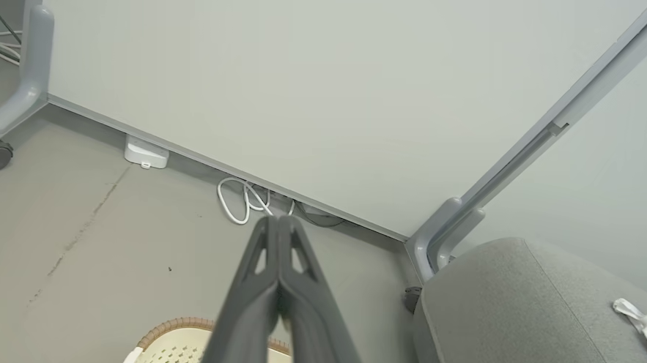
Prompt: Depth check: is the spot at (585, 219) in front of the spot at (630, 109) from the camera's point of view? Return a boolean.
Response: false

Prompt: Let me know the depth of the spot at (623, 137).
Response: 835 mm

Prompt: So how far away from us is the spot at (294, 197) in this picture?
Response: 874 mm

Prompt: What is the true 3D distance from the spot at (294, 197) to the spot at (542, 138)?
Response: 571 mm

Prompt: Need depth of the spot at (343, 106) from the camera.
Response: 749 mm

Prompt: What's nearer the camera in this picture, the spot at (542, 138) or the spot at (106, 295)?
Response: the spot at (106, 295)

